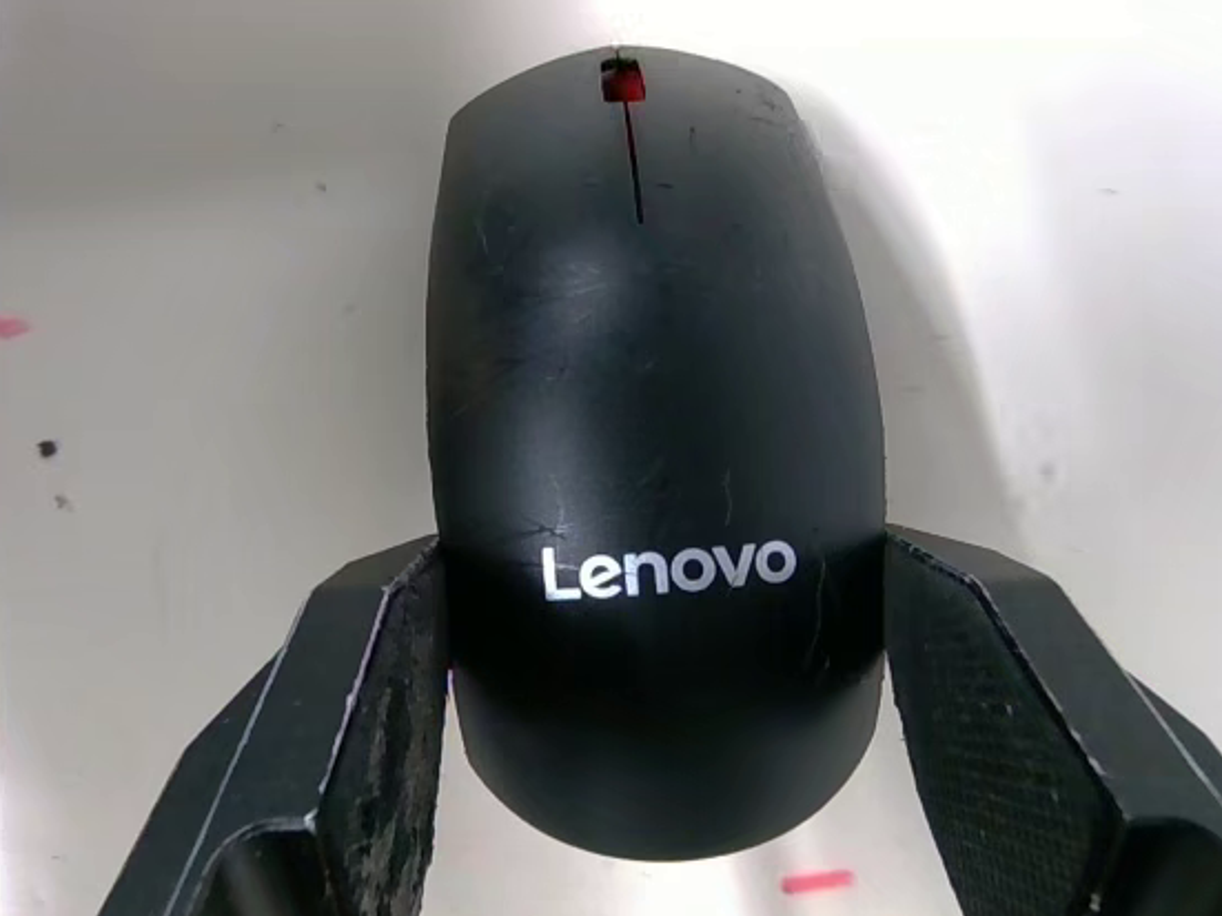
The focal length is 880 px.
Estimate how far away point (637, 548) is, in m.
0.085
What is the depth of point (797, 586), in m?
0.087
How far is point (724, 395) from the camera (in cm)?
8.9
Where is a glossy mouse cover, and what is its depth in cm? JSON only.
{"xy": [655, 400], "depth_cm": 8.9}
